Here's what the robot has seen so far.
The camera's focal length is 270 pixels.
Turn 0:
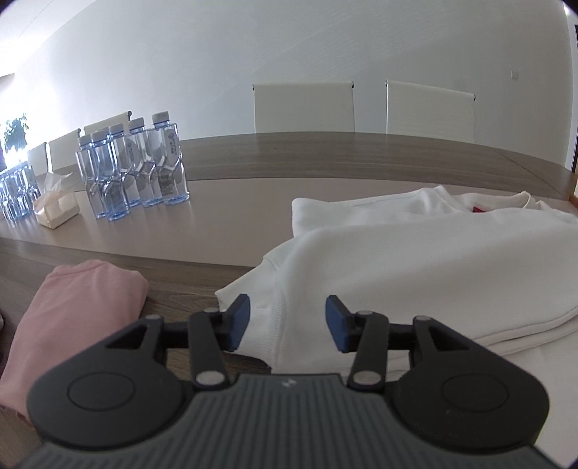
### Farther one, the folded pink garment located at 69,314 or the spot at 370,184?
the spot at 370,184

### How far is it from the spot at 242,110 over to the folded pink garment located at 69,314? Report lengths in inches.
88.0 inches

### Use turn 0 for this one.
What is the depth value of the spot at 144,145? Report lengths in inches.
15.1 inches

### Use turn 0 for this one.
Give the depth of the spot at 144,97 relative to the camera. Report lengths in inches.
81.8 inches

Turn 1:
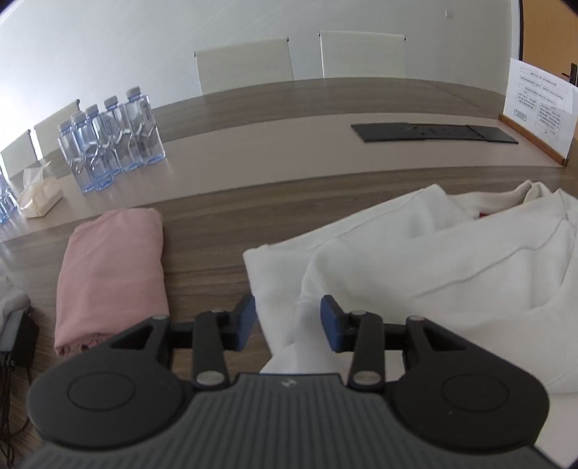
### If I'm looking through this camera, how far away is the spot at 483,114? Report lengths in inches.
22.8 inches

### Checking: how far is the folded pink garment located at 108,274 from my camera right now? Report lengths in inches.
7.9 inches

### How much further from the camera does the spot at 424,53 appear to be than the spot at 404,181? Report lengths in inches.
56.2 inches

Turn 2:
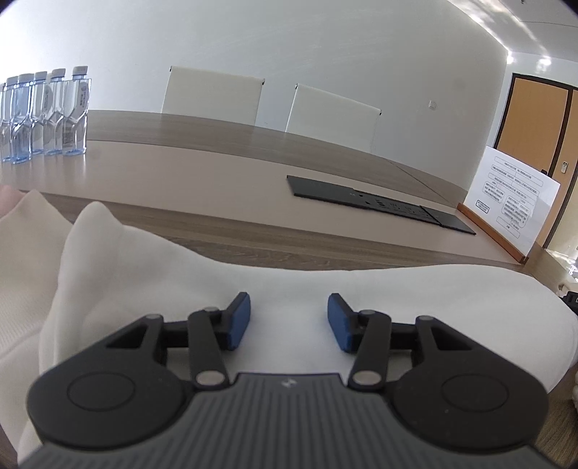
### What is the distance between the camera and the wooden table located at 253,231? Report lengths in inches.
10.7 inches

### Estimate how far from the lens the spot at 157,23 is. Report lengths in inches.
55.5 inches

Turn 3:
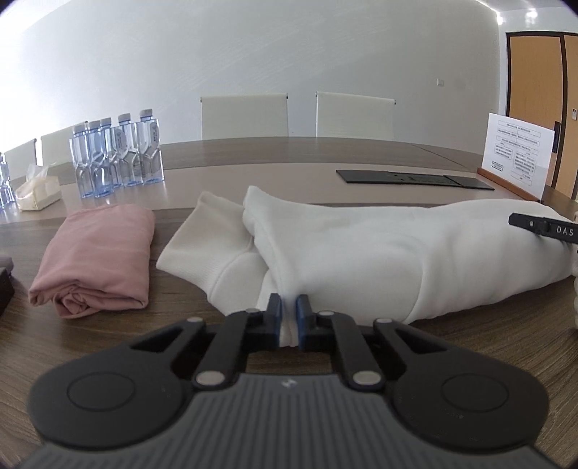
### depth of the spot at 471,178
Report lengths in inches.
23.8 inches

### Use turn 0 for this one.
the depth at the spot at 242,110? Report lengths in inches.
81.3 inches

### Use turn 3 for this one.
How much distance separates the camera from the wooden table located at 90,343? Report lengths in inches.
6.2 inches

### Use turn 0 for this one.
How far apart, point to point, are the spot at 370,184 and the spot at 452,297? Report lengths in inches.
12.2 inches

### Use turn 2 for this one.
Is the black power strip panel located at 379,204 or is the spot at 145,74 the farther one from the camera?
the spot at 145,74

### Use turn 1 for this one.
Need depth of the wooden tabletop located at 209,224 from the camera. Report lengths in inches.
12.0 inches

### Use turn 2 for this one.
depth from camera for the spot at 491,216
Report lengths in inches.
21.5 inches

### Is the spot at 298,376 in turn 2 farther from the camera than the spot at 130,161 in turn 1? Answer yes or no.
no

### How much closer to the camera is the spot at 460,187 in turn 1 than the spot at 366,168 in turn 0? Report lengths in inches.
8.4 inches

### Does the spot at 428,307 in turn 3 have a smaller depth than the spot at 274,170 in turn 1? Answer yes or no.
yes

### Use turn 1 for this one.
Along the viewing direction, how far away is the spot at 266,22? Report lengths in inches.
61.4 inches

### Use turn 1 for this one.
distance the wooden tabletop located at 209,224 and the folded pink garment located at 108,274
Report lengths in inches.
5.3 inches

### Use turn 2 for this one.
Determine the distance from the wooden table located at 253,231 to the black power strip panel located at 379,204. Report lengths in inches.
10.6 inches

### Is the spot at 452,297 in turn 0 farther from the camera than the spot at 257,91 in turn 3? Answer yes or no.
no

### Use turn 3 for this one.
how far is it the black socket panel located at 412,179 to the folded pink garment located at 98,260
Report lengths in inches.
22.9 inches

